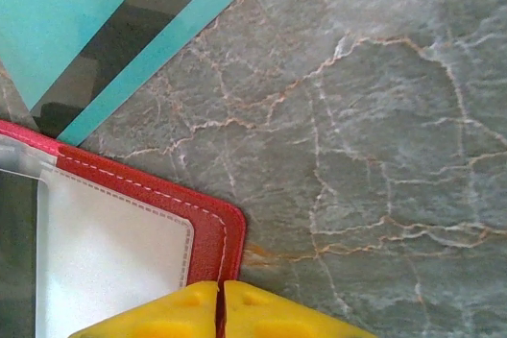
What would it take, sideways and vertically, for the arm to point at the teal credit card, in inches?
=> left: 1.4 inches / up: 2.5 inches
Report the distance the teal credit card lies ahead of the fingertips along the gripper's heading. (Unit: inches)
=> 1.4 inches
